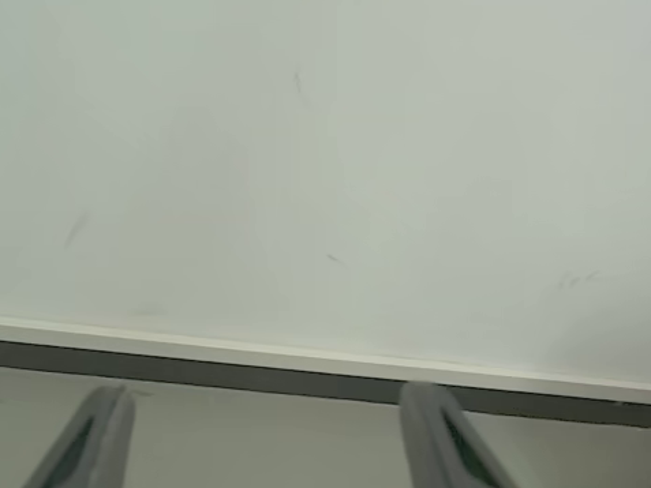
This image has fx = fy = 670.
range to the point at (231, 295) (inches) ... 30
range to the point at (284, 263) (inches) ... 29
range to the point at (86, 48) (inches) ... 24
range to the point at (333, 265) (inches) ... 30
